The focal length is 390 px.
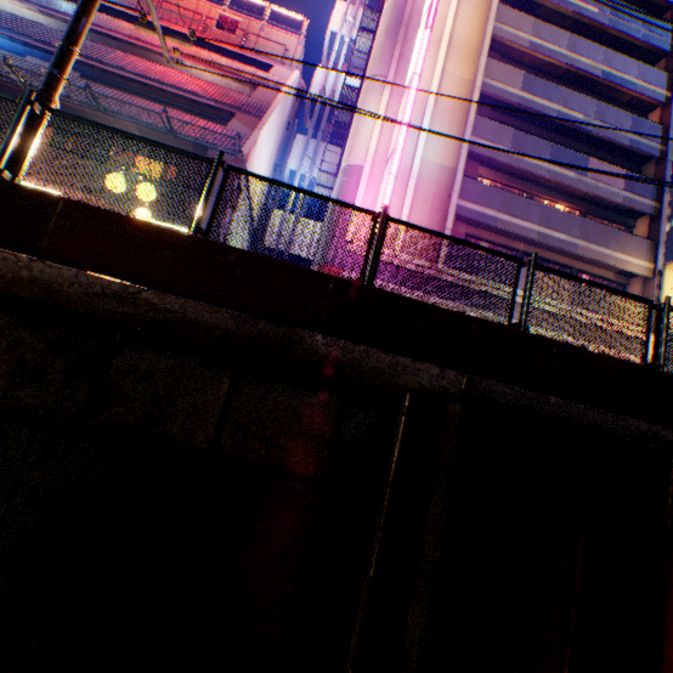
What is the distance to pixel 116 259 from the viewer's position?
4187 millimetres

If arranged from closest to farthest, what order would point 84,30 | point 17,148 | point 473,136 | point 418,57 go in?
1. point 17,148
2. point 84,30
3. point 418,57
4. point 473,136

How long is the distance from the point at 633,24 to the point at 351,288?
85.9ft

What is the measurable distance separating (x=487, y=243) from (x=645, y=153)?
9206 millimetres

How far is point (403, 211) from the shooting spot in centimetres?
1580

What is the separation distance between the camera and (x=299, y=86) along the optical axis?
899 inches

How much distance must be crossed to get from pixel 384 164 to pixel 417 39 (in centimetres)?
589

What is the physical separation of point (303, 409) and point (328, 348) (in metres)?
0.71

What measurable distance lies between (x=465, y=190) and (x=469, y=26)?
8460mm

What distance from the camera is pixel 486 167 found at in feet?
60.2

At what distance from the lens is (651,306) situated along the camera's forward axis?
5962 millimetres

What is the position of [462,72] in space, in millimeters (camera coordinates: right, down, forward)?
(5837, -12240, 17338)

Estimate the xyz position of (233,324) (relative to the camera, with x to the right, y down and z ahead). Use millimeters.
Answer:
(-1031, -122, 3947)

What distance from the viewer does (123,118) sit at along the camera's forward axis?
14.0 meters

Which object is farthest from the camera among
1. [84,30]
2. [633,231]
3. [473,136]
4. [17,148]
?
[633,231]

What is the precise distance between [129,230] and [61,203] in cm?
73

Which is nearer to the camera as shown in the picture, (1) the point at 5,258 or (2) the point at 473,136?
(1) the point at 5,258

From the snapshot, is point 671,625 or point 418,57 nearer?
point 671,625

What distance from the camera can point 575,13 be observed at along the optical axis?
61.2 feet

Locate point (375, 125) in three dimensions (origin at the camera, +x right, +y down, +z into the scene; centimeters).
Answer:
(168, -891, 1600)

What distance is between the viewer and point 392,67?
16.4 meters

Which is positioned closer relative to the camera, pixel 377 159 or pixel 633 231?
pixel 377 159

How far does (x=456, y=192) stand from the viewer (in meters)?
16.3
